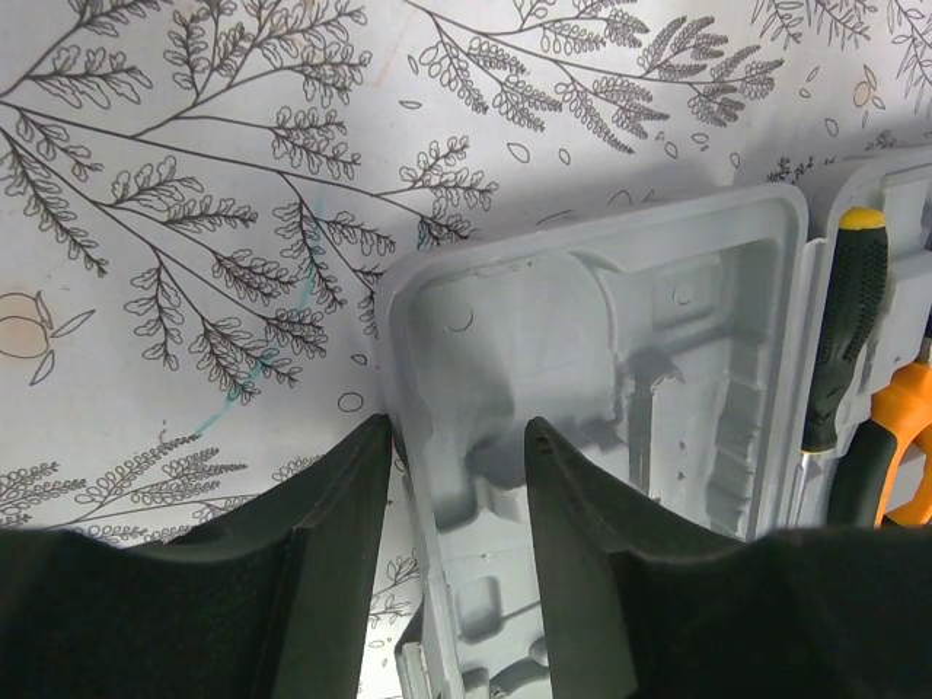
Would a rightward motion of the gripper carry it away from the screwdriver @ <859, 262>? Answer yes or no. No.
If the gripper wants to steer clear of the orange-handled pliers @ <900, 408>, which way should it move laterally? Left.
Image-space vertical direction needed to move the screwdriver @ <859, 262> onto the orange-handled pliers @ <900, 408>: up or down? Down.
